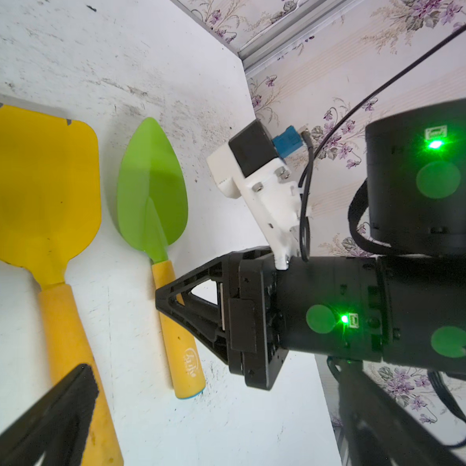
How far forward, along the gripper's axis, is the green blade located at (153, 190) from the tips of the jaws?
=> 160 millimeters.
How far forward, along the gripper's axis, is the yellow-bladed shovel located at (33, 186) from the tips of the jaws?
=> 88 millimeters.
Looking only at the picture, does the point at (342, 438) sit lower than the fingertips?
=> Yes.
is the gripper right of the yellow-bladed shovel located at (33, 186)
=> Yes.
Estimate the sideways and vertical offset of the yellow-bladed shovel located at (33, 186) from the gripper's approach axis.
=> 112 millimeters left; 37 millimeters up.
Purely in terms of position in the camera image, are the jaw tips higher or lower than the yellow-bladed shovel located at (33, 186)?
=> Lower.
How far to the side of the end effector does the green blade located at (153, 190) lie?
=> 61 millimeters left.
